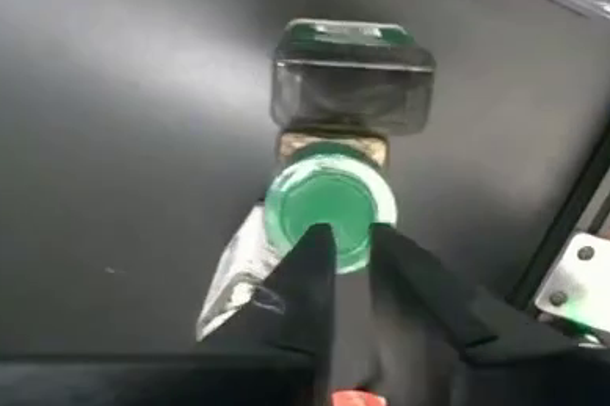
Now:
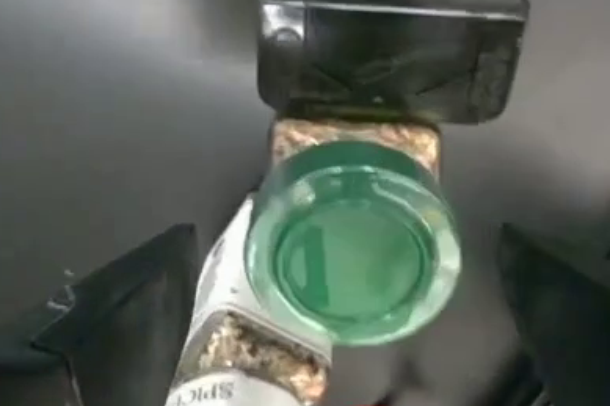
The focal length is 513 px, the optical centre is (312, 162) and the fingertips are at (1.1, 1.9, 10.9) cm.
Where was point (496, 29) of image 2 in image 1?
[416, 76]
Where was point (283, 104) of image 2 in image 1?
[287, 123]
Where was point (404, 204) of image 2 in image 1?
[362, 176]
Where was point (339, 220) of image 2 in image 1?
[324, 187]
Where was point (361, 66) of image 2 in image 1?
[335, 99]
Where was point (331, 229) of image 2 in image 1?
[319, 193]
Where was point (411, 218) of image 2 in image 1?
[367, 185]
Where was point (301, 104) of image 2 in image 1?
[298, 123]
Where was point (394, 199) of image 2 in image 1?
[356, 174]
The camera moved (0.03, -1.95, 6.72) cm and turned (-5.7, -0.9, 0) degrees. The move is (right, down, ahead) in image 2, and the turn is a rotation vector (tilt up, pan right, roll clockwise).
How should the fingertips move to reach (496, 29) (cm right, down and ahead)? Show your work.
Match in image 1: (416, 76)
Lens distortion: small
Without the rotation = (416, 76) rotated by (5.7, 0.9, 0) degrees = (427, 22)
Shift in x = 427 − 496 = -69 px
Pixels from centre = 427 − 312 = 115 px
Depth = (focal length × move right − pixels from centre × move ahead) ÷ shift = (513 × 0.03 − 115 × 6.72) ÷ (-69) = (15.39 − 772.8) ÷ (-69) = -757.41 ÷ (-69) = 11.0 cm
Right of the camera = (x − centre x) × depth ÷ focal length = (496 − 312) × 11.0 ÷ 513 = 3.9 cm
Down from the camera = (y − centre y) × depth ÷ focal length = (29 − 162) × 11.0 ÷ 513 = -2.9 cm
Offset = (right, down, depth) − fingertips = (3.9, -2.9, 11.0) − (1.1, 1.9, 10.9) = (2.8, -4.8, 0.1) cm
Would the fingertips close on that exact spot? no
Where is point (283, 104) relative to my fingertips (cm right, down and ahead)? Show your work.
Match in image 1: (287, 123)
Lens distortion: small
Without the rotation = (287, 123) rotated by (5.7, 0.9, 0) degrees = (295, 71)
Shift in y = 71 − 104 = -33 px
Pixels from centre = 71 − 162 = -91 px
Depth = (focal length × move down − pixels from centre × move ahead) ÷ shift = (513 × (-1.95) − (-91) × 6.72) ÷ (-33) = (-1000.35 − (-611.52)) ÷ (-33) = -388.83 ÷ (-33) = 11.8 cm
Right of the camera = (x − centre x) × depth ÷ focal length = (283 − 312) × 11.8 ÷ 513 = -0.7 cm
Down from the camera = (y − centre y) × depth ÷ focal length = (104 − 162) × 11.8 ÷ 513 = -1.3 cm
Offset = (right, down, depth) − fingertips = (-0.7, -1.3, 11.8) − (1.1, 1.9, 10.9) = (-1.8, -3.2, 0.9) cm
Would the fingertips close on that exact spot? no
